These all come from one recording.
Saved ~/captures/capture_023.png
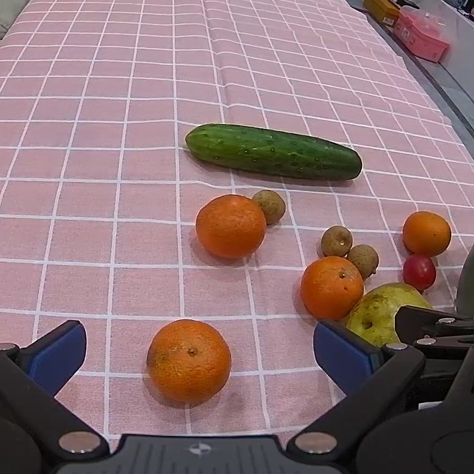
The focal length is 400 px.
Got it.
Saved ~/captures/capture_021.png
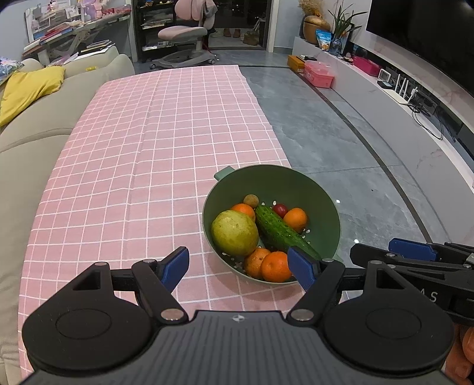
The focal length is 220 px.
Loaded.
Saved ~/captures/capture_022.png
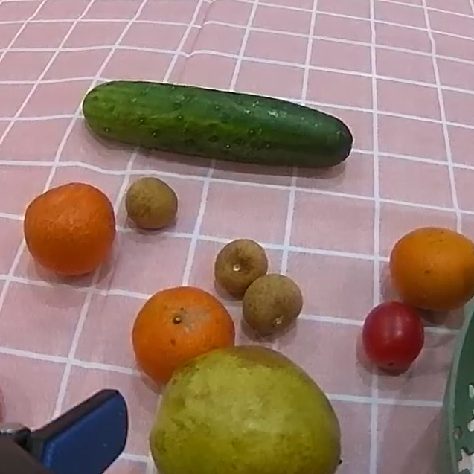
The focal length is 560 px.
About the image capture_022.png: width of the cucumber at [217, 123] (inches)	1.5
